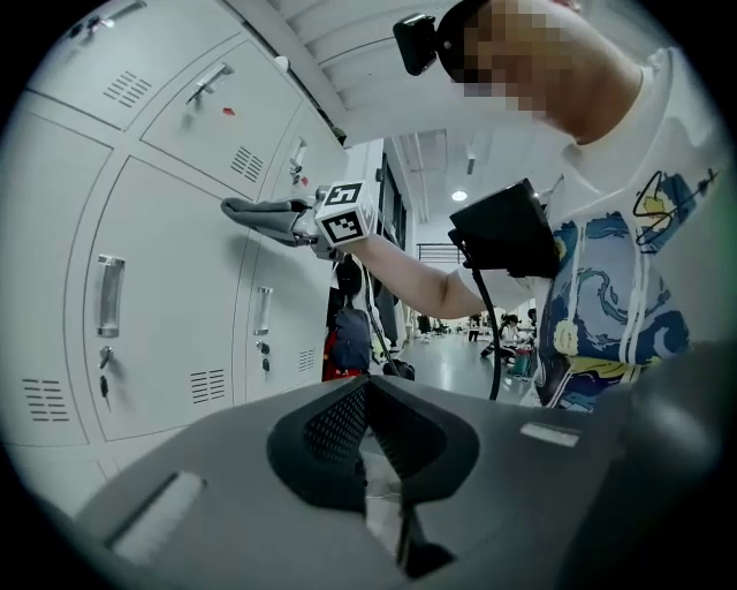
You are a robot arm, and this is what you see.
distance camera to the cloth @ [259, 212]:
9 in
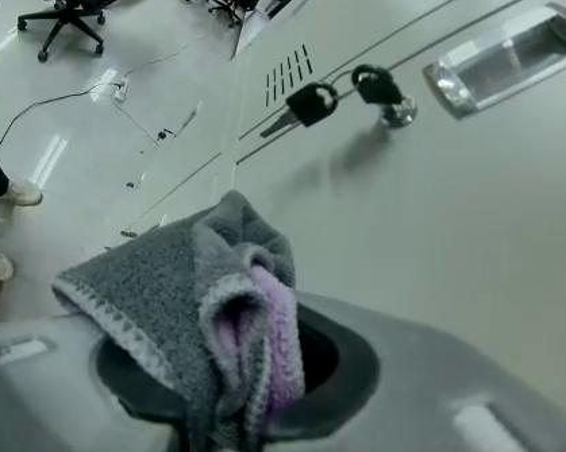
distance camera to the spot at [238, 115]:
9 in
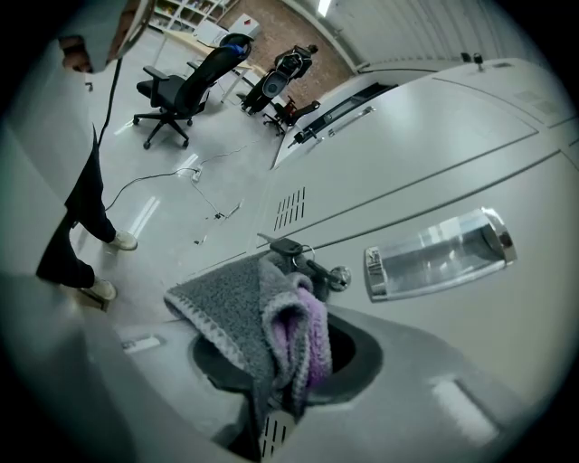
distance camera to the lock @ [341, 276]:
4 in
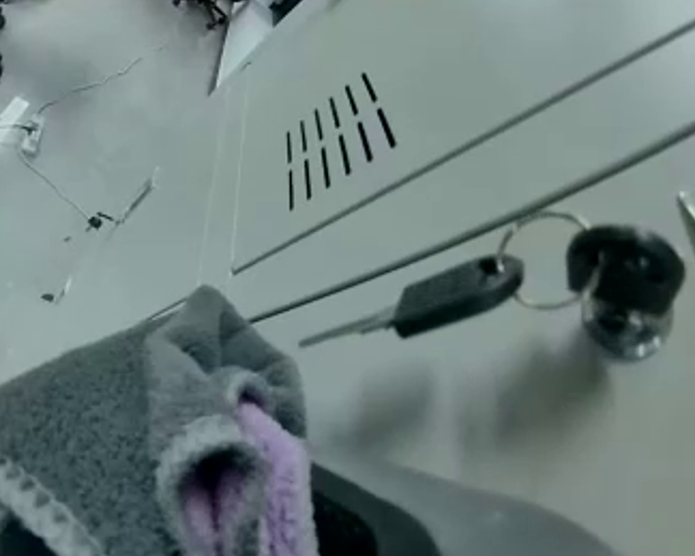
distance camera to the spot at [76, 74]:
40 in
